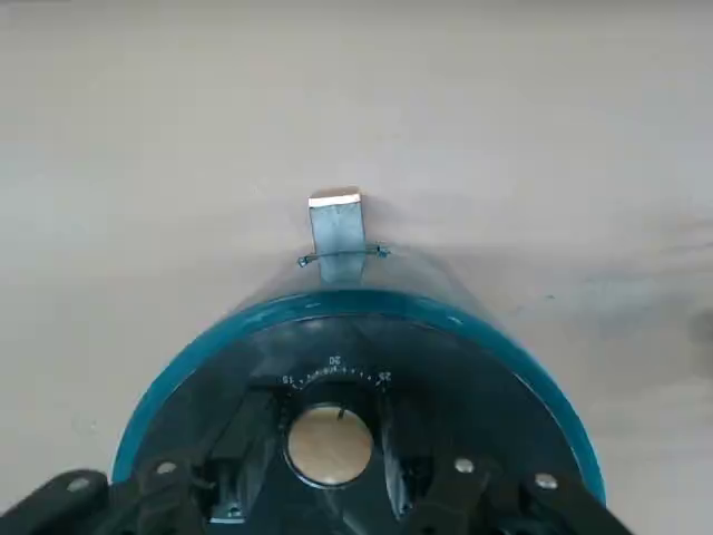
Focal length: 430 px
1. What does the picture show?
A black gripper is over a rounded device with a teal rim, a gold-coloured knob with numbered markings, and a metal tab sticking out, on a pale surface.
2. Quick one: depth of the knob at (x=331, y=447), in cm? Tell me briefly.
Along the camera's viewing axis, the knob at (x=331, y=447) is 15.0 cm out.
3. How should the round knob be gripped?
By opposite sides of its edge
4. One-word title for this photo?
Dial
